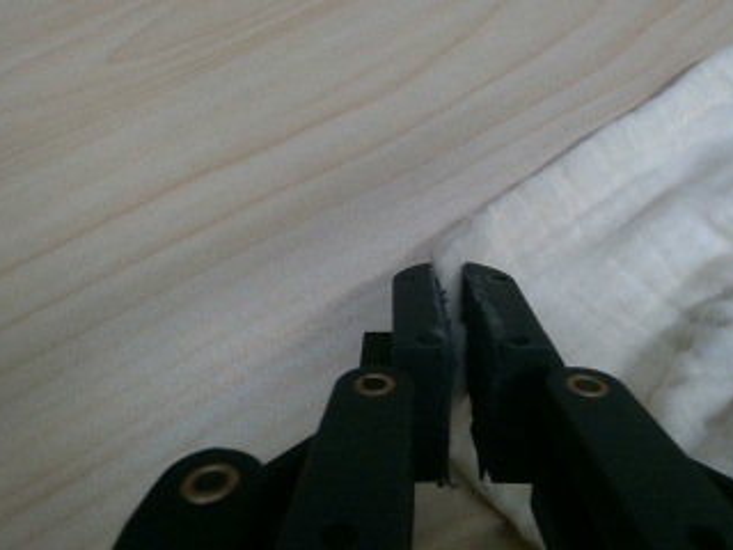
real distance the spot at 113,372 to the spot at 200,30 - 103 millimetres
farther object (the spot at 188,326 | the spot at 200,30) - the spot at 200,30
the spot at 424,244 camera range - 119 millimetres
the spot at 415,250 depth (from camera) - 120 millimetres
